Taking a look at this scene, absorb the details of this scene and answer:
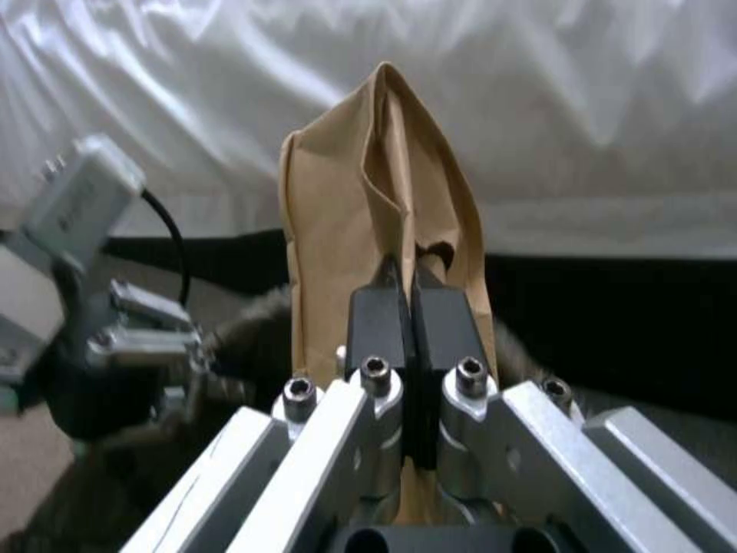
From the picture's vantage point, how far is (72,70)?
40.2 cm

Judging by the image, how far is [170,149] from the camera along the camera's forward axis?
38.4 cm

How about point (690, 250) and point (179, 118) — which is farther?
point (179, 118)

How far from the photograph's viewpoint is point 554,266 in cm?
30.3

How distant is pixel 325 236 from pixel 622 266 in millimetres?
243

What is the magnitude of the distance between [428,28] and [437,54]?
0.58 inches

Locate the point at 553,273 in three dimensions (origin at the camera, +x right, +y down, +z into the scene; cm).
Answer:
(15.1, -0.1, 30.6)

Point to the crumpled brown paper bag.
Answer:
[368,192]

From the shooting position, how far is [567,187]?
0.272 m

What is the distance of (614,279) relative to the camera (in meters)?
0.292

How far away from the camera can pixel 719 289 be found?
269 mm

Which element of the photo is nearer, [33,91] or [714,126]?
[714,126]

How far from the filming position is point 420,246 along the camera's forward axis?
0.488 feet

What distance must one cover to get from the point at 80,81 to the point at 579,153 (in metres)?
0.493

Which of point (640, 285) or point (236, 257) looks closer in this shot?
point (640, 285)

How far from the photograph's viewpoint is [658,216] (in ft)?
0.849

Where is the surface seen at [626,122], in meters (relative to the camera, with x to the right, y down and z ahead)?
(0.170, -0.076, 0.244)

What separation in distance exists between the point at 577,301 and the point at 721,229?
0.097 m
